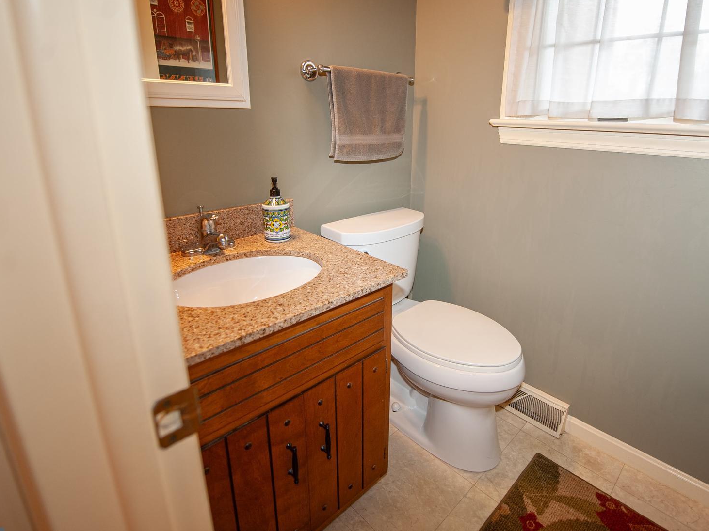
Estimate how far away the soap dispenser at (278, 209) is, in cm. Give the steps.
Endpoints: (275, 176), (277, 242)
True span ≈ 21.7 cm
Span in the image = √((277 − 275)² + (242 − 176)²) = 66 px
Focal length ≈ 390 px
Distance from the camera = focal length × true span ÷ span in the image = 390 × 21.7 ÷ 66 = 128.2 cm
